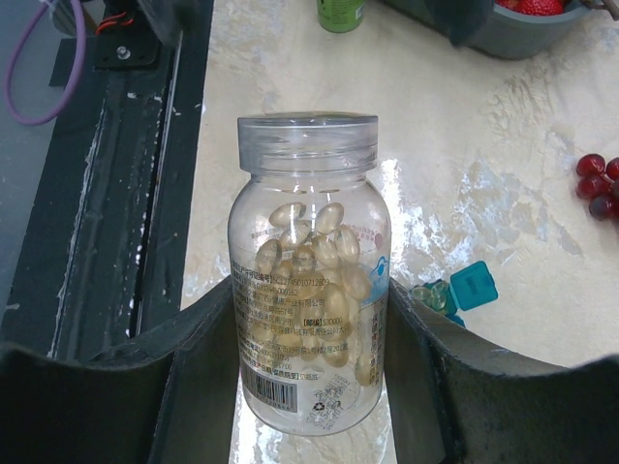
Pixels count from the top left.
How far into the scene is the spot at column 518, row 189, counting from the camera, in cm?
Answer:
The picture puts the spot at column 518, row 189 at a depth of 33.3 cm.
Distance of the spot at column 518, row 189 relative to the spot at column 601, row 289, in cm?
Answer:
Going straight from the spot at column 601, row 289 to the spot at column 518, row 189 covers 10.3 cm.
What's the depth to the spot at column 215, row 382, in cm?
Answer:
From the look of it, the spot at column 215, row 382 is 10.0 cm from the camera.
Distance from the spot at column 92, row 61 to the spot at column 44, row 328, in cm?
Answer:
Taking depth into account, the spot at column 44, row 328 and the spot at column 92, row 61 are 28.1 cm apart.
What distance is the spot at column 92, row 61 from the camera at, in cm?
Answer:
In this image, the depth of the spot at column 92, row 61 is roughly 41.2 cm.
